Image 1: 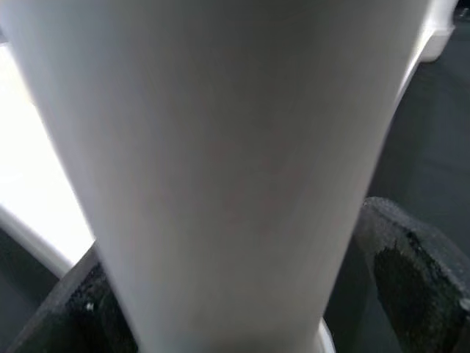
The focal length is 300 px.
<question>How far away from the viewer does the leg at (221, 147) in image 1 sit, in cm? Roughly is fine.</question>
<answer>4 cm</answer>
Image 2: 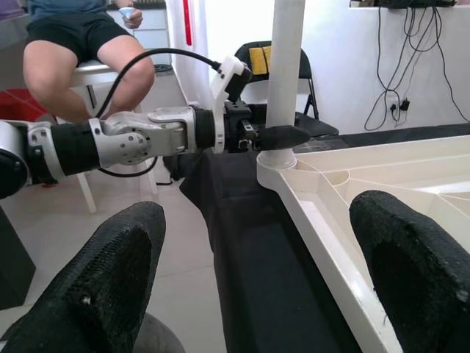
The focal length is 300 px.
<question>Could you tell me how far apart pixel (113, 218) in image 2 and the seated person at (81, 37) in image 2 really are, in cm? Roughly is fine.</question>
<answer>111 cm</answer>
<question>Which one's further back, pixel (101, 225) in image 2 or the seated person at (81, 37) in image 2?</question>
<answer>the seated person at (81, 37) in image 2</answer>
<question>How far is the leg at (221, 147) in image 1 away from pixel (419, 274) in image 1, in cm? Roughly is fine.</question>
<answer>5 cm</answer>
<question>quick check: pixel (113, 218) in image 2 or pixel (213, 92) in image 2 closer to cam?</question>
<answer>pixel (113, 218) in image 2</answer>
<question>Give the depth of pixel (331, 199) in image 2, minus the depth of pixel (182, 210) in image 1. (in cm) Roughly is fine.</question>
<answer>31 cm</answer>
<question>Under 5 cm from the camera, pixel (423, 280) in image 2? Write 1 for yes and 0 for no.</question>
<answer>0</answer>
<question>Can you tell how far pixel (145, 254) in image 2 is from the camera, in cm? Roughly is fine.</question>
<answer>8 cm</answer>
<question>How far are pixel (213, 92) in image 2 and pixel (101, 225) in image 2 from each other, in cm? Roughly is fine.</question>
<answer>28 cm</answer>
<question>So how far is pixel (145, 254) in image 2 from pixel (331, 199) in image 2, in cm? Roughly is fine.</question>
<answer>31 cm</answer>
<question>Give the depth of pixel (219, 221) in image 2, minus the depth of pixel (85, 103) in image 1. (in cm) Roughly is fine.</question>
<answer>36 cm</answer>
